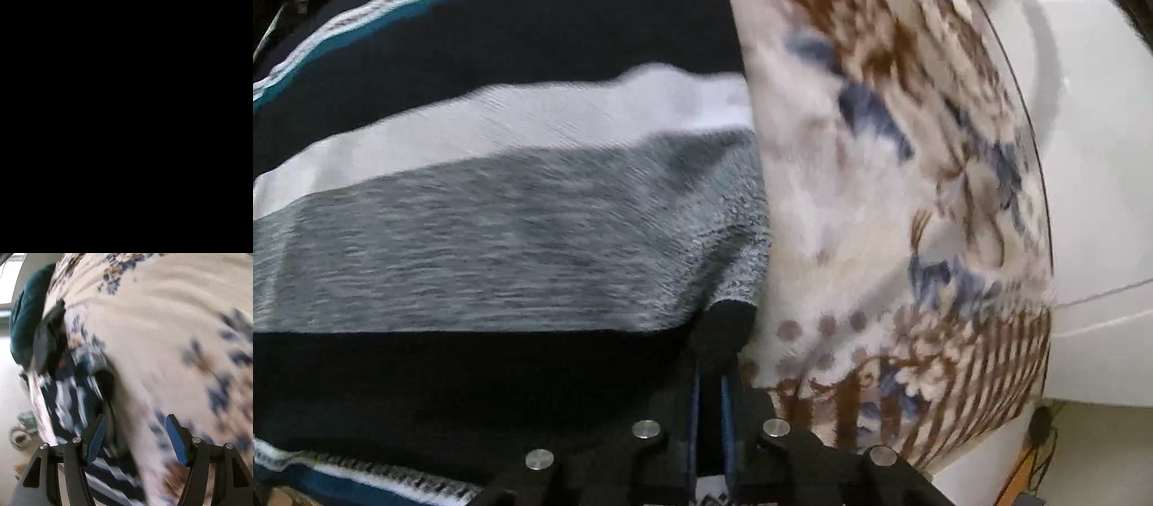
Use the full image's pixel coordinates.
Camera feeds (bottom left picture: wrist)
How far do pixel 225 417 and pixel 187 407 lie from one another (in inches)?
2.38

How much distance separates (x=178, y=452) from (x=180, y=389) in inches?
4.02

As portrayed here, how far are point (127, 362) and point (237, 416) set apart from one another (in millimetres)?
192

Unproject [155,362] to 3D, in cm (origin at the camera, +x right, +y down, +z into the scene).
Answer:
(4.2, -2.6, 17.1)

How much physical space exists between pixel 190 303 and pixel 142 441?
0.239m

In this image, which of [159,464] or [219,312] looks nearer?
[219,312]

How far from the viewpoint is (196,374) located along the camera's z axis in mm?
139

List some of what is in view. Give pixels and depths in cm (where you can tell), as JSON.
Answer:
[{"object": "dark teal cushion", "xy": [25, 316]}, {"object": "floral bedspread", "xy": [185, 331], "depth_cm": 14.0}, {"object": "striped garment", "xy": [74, 401]}]

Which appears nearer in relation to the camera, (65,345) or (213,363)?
(213,363)

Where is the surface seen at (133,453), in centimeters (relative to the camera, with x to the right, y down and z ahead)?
(1.1, 15.0, 20.7)

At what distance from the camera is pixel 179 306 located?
13.9 cm

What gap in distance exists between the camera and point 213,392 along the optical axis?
126 millimetres

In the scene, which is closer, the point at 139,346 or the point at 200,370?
the point at 200,370

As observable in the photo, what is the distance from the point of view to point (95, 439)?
81 mm

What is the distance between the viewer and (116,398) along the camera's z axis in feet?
0.729

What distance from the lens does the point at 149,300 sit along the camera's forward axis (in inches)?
6.46

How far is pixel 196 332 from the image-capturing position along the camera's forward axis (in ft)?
0.433

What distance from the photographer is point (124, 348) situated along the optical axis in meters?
0.202
